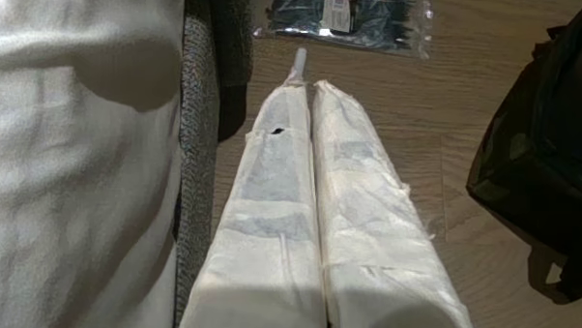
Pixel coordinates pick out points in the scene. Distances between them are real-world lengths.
Measured point to point, pixel column 165, row 294 and pixel column 4, row 59 are 18.7 cm apart.
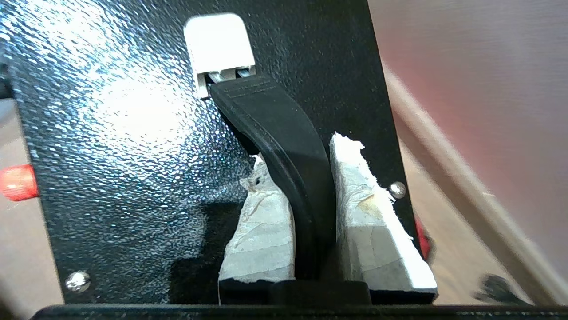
Measured point to point, pixel column 534, row 52 and pixel column 469, row 246 are 33.6 cm apart.
